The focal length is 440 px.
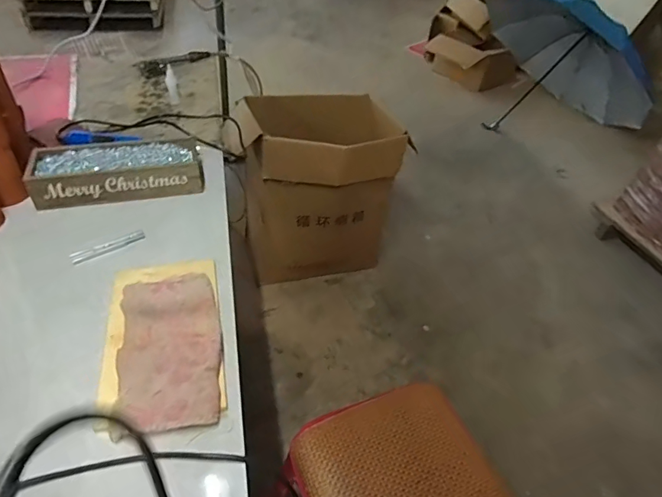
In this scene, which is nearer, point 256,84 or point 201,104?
point 201,104

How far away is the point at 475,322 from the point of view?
1.51 m

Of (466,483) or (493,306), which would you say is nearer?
(466,483)

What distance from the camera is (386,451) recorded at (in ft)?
2.37

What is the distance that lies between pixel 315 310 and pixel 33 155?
3.296ft

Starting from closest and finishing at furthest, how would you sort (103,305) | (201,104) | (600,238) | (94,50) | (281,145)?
(103,305) → (201,104) → (281,145) → (94,50) → (600,238)

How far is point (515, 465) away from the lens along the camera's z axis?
131.2cm

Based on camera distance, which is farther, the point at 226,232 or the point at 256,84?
the point at 256,84

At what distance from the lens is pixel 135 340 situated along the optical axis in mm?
558

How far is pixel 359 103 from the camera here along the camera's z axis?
4.995 feet

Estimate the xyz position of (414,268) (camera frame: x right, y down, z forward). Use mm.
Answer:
(334, 82, 1819)

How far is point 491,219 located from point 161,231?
1.60 meters

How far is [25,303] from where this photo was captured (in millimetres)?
608

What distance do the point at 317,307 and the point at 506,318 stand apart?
63.7 centimetres

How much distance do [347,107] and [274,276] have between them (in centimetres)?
65.0

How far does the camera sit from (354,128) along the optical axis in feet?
5.07

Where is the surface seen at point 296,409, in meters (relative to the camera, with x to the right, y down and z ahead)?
(-0.105, 0.483, 1.335)

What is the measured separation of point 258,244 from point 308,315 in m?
0.33

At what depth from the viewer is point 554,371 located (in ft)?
4.58

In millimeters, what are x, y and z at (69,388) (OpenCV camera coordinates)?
(-323, 172, 534)

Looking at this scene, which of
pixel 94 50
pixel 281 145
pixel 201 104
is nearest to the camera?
pixel 201 104

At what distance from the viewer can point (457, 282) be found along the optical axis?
6.056 feet

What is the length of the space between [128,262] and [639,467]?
4.550ft
